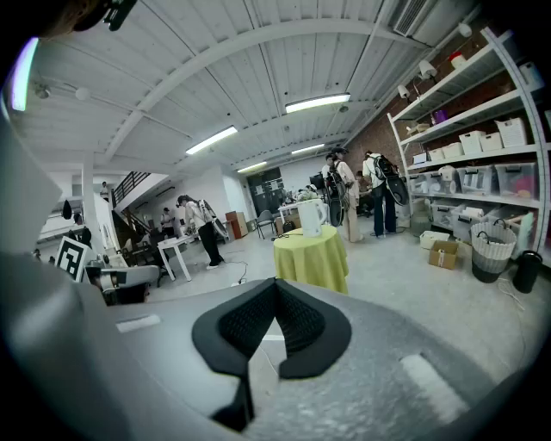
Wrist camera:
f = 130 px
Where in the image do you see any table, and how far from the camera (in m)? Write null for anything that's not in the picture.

[311, 258], 0.75 meters

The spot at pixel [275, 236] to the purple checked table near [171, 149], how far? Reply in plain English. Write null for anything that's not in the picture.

null

